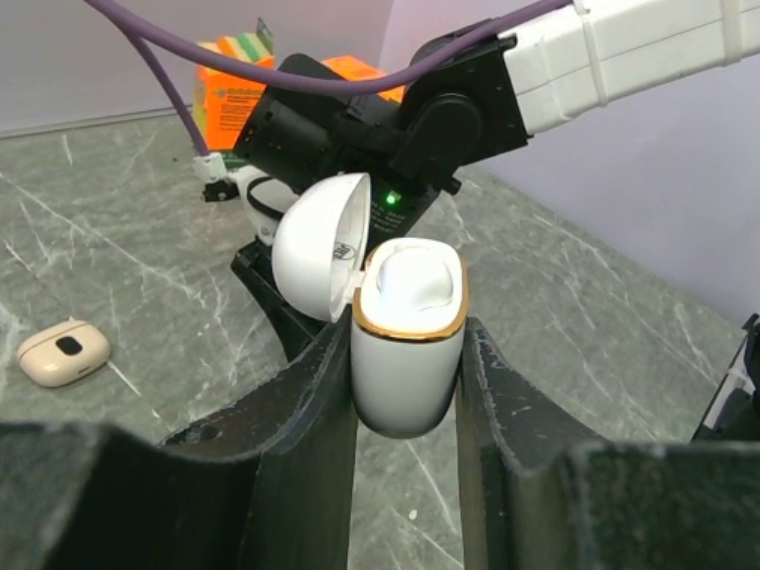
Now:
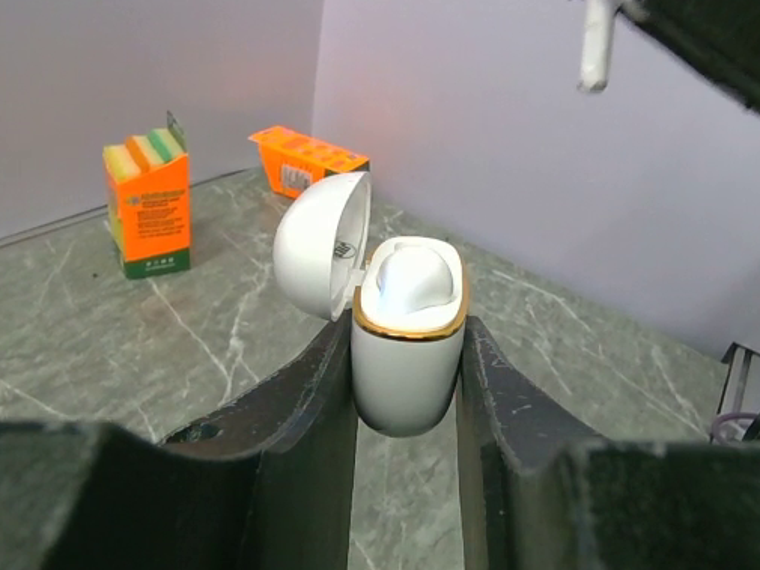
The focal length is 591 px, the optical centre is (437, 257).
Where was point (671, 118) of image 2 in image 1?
[728, 86]
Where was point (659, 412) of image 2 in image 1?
[674, 357]
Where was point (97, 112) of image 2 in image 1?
[191, 13]
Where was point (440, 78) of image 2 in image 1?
hidden
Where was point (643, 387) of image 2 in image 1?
[662, 334]
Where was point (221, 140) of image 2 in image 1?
hidden
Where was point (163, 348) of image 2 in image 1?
[231, 227]
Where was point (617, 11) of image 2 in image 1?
moved
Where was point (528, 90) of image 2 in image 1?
hidden
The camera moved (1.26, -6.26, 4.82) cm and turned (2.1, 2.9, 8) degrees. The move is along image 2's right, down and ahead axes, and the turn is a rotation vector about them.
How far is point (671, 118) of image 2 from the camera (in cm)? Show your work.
Same point in image 1: (728, 86)
Lens distortion: small
Without the rotation = (728, 86) rotated by (-2.1, -2.9, -8) degrees = (665, 77)
Shift in y = 77 - 118 = -41 px
Pixels from centre = 77 - 257 = -180 px
Depth = (focal length * move down - pixels from centre * move ahead) / shift = (591 * (-6.26) - (-180) * 4.82) / (-41) = (-3699.66 - (-867.6)) / (-41) = -2832.06 / (-41) = 69.1 cm
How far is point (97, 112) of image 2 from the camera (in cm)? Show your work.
Same point in image 1: (191, 13)
Lens distortion: small
Without the rotation = (191, 13) rotated by (-2.1, -2.9, -8) degrees = (128, 71)
Shift in y = 71 - 112 = -41 px
Pixels from centre = 71 - 257 = -186 px
Depth = (focal length * move down - pixels from centre * move ahead) / shift = (591 * (-6.26) - (-186) * 4.82) / (-41) = (-3699.66 - (-896.52)) / (-41) = -2803.14 / (-41) = 68.4 cm
